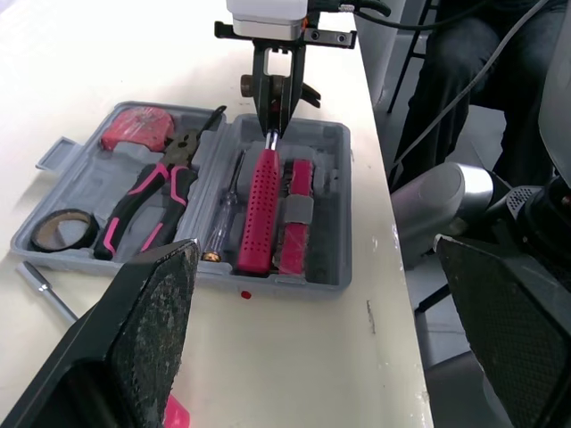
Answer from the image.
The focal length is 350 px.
Depth estimate for the surface at [37, 209], please. Give it in cm. -> In this image, the depth of the surface at [37, 209] is roughly 26.2 cm.
The surface at [272, 362] is it farther from camera than the surface at [30, 200]? -> no
Guess how far the surface at [550, 81] is from the lens. Give it in cm. -> From the viewpoint of this photo, the surface at [550, 81] is 27.1 cm away.
how far away is the surface at [189, 95] from the camera in this shot
Give it in cm. -> The distance between the lens and the surface at [189, 95] is 40.4 cm.
I'd like to know the distance between the surface at [221, 216] and the surface at [550, 81]. Give it in cm. -> The surface at [550, 81] lies at a distance from the surface at [221, 216] of about 27.7 cm.
please estimate depth for the surface at [221, 216]
Give it in cm. -> The distance between the lens and the surface at [221, 216] is 27.3 cm.
Q: distance between the surface at [140, 250] and the surface at [272, 362], in cm? -> Measured in 3D, the distance from the surface at [140, 250] to the surface at [272, 362] is 12.3 cm.
